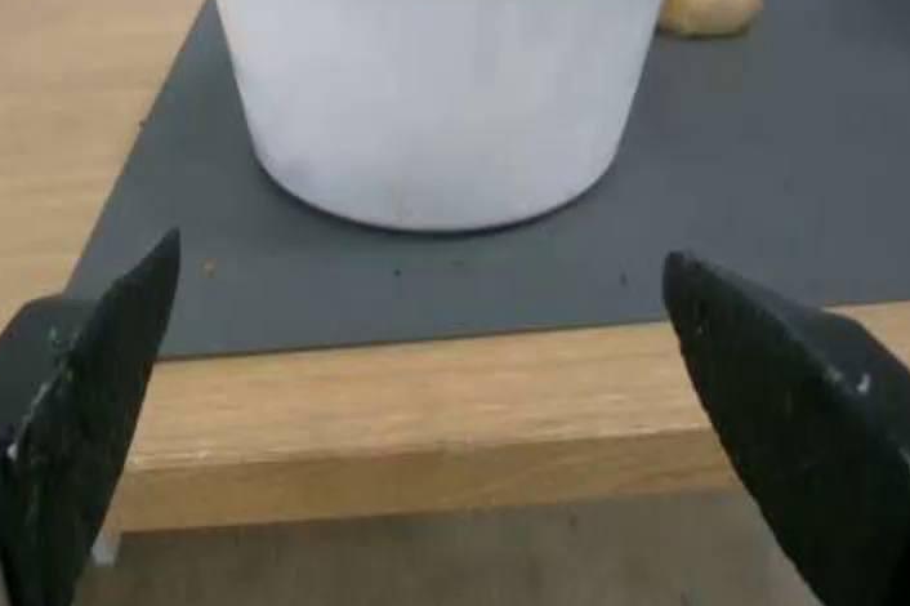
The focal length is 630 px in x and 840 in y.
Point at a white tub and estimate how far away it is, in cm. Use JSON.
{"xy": [437, 8], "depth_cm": 21.1}
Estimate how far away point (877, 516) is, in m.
0.076
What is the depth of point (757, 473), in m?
0.097
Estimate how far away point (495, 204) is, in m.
0.260
